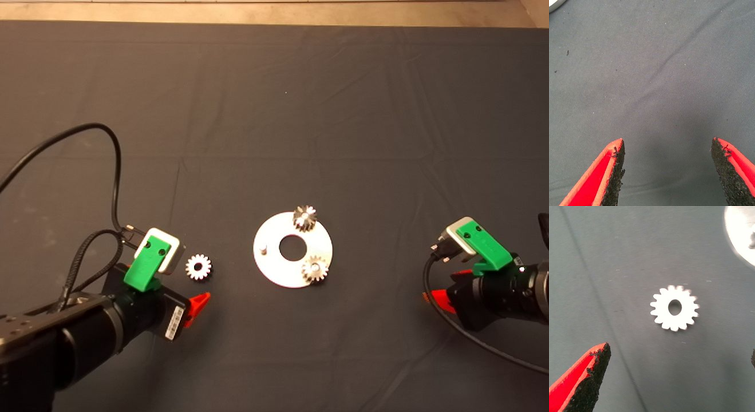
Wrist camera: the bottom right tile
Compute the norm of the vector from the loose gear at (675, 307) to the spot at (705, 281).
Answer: roughly 46 mm
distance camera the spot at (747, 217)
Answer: roughly 174 mm
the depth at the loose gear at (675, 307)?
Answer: roughly 161 mm
